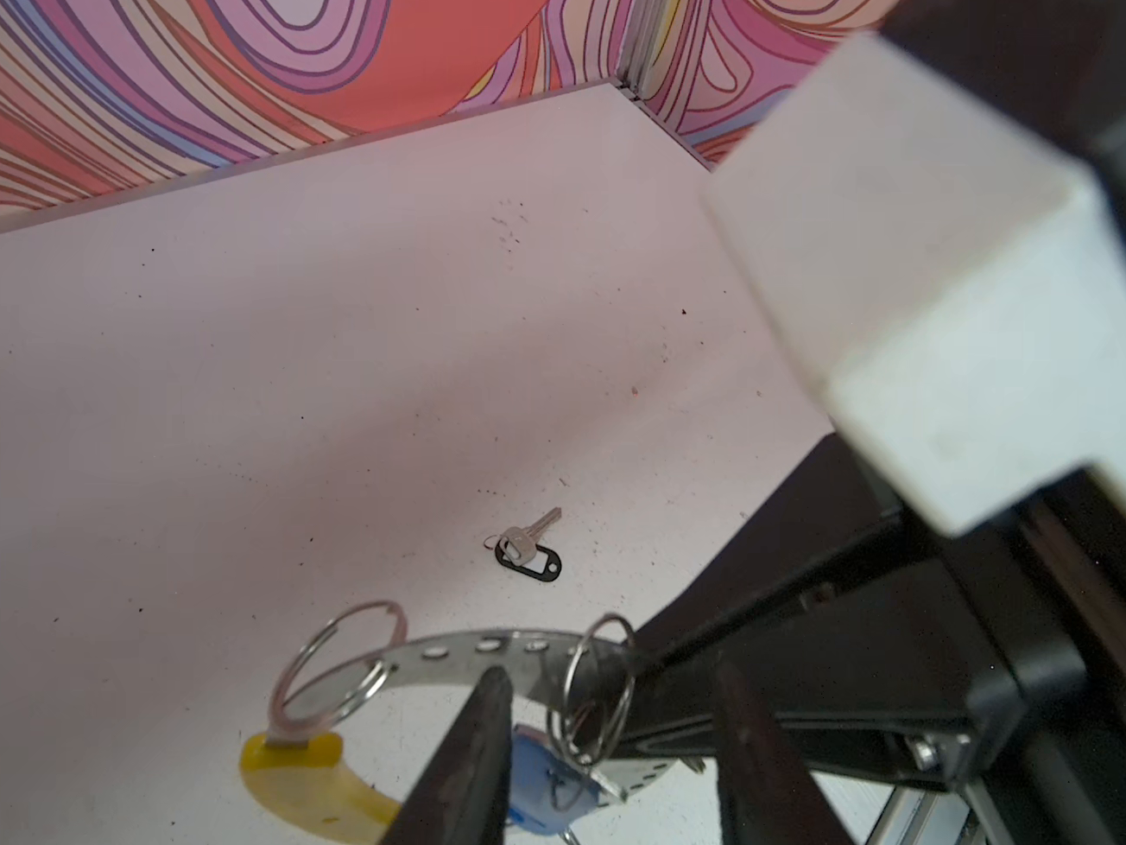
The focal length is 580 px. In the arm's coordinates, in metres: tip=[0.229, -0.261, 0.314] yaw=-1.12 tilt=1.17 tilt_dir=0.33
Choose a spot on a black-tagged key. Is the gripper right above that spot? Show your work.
Black-tagged key: at (522, 551)
Spot straight below the gripper: (461, 834)
Error right in the image ≈ 0.019 m
Error up in the image ≈ 0.151 m
Image right, in the arm's axes = (cos(yaw), sin(yaw)) = (cos(-1.12), sin(-1.12)) = (0.436, -0.900)
Image up, in the arm's axes = (-sin(yaw), cos(yaw)) = (0.900, 0.436)
Move = error right × image right + error up × image up = 0.019 × (0.436, -0.900) + 0.151 × (0.900, 0.436) = (0.144, 0.049) m
Goal = tip + move = (0.229, -0.261) + (0.144, 0.049) = (0.373, -0.212) m
Length of the move = √(0.144² + 0.049²) = 0.152 m
Lined up (within 0.02 m)? 0.152 ≥ 0.02, so no
